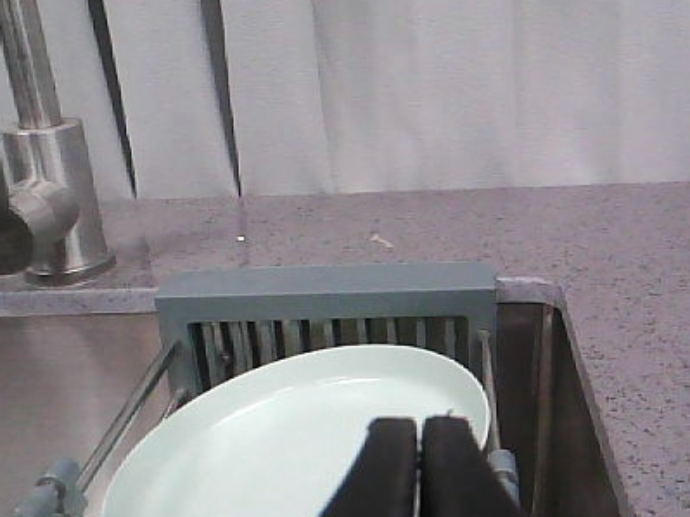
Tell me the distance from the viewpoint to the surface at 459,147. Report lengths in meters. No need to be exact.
about 0.64 m
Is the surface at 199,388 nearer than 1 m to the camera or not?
yes
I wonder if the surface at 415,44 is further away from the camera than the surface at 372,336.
yes
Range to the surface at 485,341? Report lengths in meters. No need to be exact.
about 0.47 m
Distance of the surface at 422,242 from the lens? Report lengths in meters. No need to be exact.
about 0.55 m
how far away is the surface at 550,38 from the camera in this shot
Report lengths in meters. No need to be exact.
about 0.60 m
